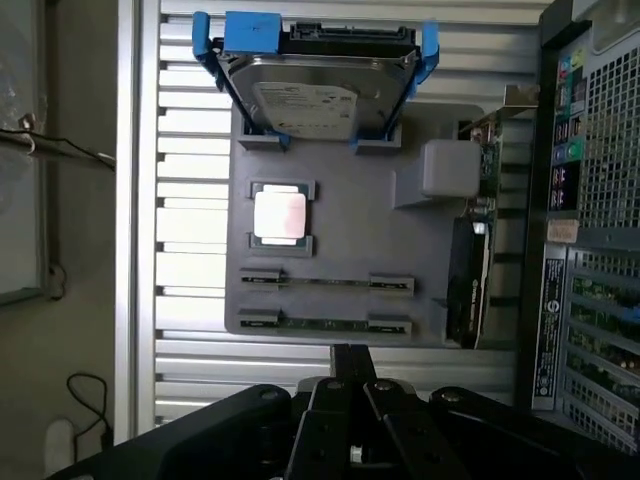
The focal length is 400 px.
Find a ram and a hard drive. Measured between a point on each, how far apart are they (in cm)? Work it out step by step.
Ram: pixel (322, 322), depth ≈ 34.3 cm
Hard drive: pixel (315, 100), depth ≈ 24.0 cm
Gap across the image ≈ 15.6 cm
Depth gap = 34.3 - 24.0 = 10.3 cm
Distance = √(gap across the image² + depth gap²) = √(15.6² + 10.3²) = 18.7 cm
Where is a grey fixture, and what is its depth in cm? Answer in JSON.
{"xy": [350, 241], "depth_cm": 34.0}
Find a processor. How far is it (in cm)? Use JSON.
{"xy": [281, 212], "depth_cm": 32.6}
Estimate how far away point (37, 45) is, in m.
1.116
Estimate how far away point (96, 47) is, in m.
1.175
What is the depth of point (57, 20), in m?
1.179
